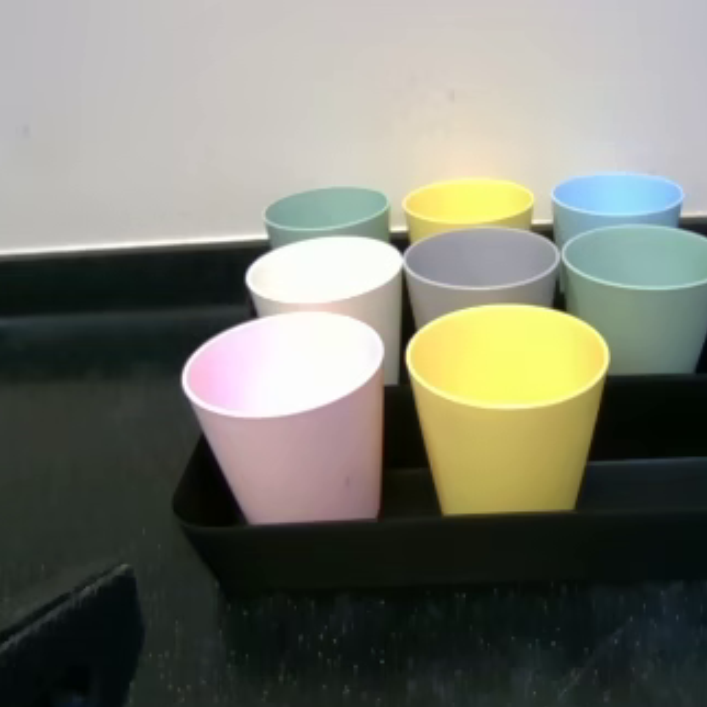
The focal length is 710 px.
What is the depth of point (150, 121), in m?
0.461
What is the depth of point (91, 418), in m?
0.411
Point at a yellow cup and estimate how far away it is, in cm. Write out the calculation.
Location: (506, 361)
Opposite edges: (508, 306), (508, 510)
Size in the image = 510 - 306 = 204 px
Physical size ~ 8.5 cm
Depth = focal length * physical size / size in the image = 710 * 8.5 / 204 = 29.6 cm
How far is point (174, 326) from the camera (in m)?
0.502
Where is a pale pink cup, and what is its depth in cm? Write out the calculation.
Location: (282, 376)
Opposite edges: (283, 315), (283, 521)
Size in the image = 521 - 315 = 206 px
Physical size ~ 8.6 cm
Depth = focal length * physical size / size in the image = 710 * 8.6 / 206 = 29.6 cm
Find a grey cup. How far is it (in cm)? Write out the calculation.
Location: (477, 266)
Opposite edges: (407, 283), (558, 259)
Size in the image = sqrt((558 - 407)**2 + (283 - 259)**2) = 153 px
Physical size ~ 7.8 cm
Depth = focal length * physical size / size in the image = 710 * 7.8 / 153 = 36.2 cm
